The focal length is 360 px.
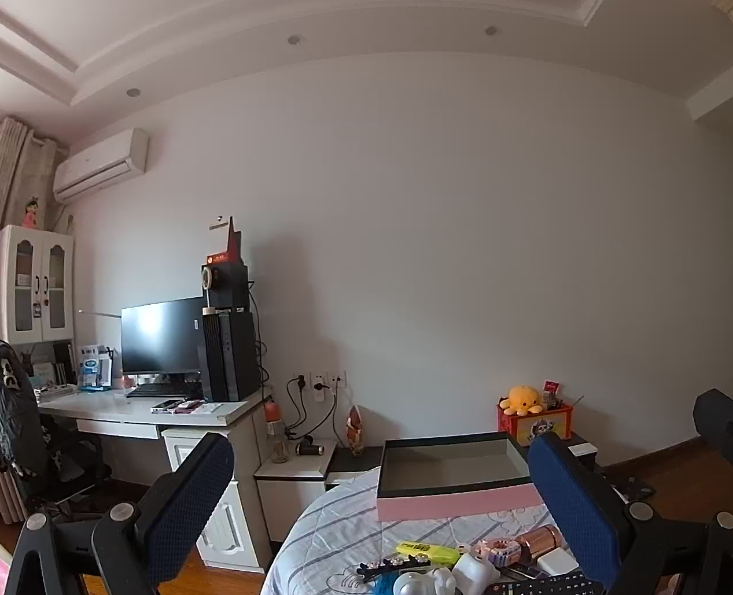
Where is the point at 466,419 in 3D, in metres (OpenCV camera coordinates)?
(0.481, 0.584, 1.604)

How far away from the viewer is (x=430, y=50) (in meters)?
1.746

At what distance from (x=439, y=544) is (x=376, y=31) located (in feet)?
7.080

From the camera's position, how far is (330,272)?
5.544 feet

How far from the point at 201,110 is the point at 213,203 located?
691mm

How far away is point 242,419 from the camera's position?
1284 mm

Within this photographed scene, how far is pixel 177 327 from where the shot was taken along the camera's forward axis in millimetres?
1557

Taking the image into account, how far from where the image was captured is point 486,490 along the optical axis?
0.481 meters

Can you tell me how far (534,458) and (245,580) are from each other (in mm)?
1536

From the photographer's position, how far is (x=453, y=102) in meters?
1.727

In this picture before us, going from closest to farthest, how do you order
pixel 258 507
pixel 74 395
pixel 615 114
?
pixel 258 507 → pixel 74 395 → pixel 615 114

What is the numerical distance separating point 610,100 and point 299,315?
238.5cm

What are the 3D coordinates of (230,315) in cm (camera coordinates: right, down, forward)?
(-54.9, 6.4, 136.9)

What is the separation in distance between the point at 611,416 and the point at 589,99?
6.379ft

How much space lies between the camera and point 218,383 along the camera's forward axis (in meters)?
1.339

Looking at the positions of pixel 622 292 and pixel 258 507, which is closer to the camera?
pixel 258 507

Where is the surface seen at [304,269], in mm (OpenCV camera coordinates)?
(-300, -136, 1698)

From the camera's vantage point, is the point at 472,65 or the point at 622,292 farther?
the point at 472,65

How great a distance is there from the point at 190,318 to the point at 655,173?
2.848 metres

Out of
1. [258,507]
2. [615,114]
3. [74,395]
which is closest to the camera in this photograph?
[258,507]

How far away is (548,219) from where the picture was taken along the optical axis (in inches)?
65.12

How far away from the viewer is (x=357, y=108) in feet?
5.746
